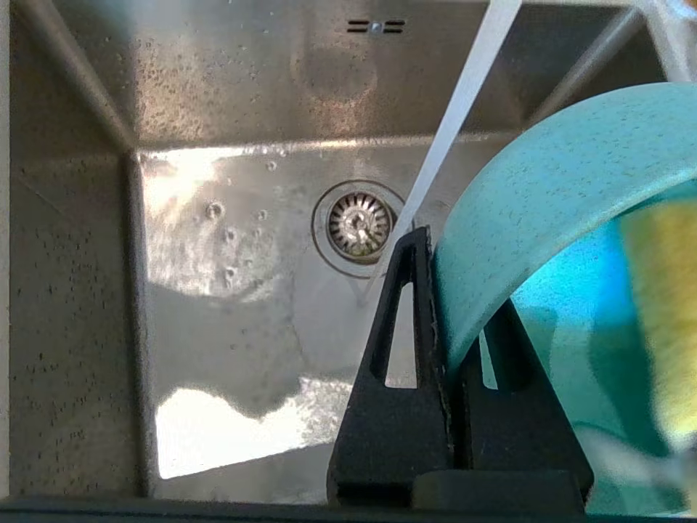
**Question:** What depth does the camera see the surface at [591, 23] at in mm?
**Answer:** 381

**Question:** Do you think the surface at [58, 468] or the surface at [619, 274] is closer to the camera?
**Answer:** surface at [619, 274]

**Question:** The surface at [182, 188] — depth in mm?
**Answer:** 481

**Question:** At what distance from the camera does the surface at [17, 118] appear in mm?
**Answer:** 309

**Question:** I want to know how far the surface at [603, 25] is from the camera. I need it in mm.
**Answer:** 382

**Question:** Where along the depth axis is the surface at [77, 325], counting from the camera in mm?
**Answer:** 349

